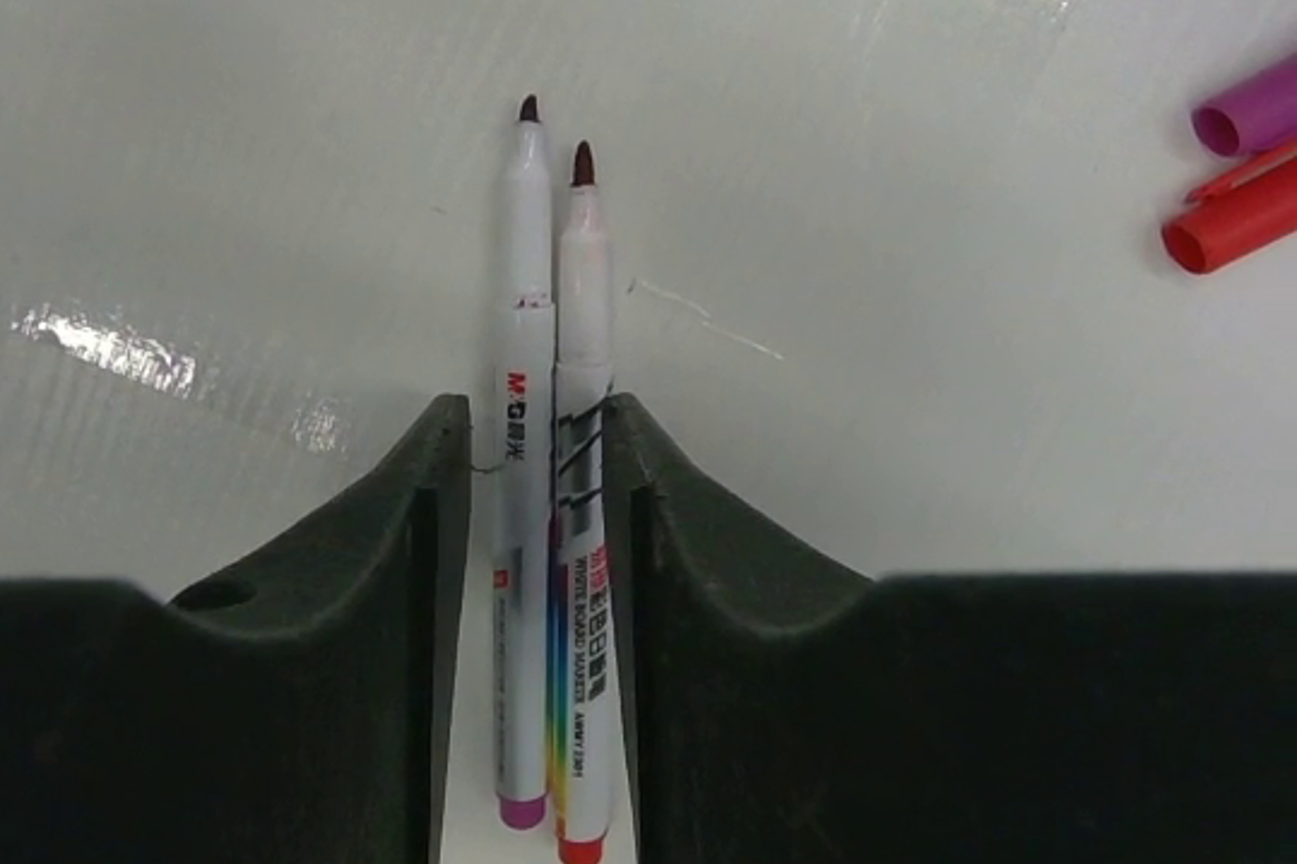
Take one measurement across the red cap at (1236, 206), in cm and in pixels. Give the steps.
Physical size ≈ 1.4 cm
Endpoints: (1221, 175), (1257, 248)
Apparent size = √((1257 - 1221)² + (248 - 175)²) = 81 px
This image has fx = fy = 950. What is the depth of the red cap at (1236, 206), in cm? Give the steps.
Depth = focal length × physical size / apparent size = 950 × 1.4 / 81 = 16.4 cm
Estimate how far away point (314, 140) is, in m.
0.151
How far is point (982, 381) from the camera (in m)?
0.169
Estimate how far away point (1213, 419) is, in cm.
17.5
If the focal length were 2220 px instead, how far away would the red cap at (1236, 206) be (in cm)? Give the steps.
Depth = focal length × physical size / apparent size = 2220 × 1.4 / 81 = 38.4 cm
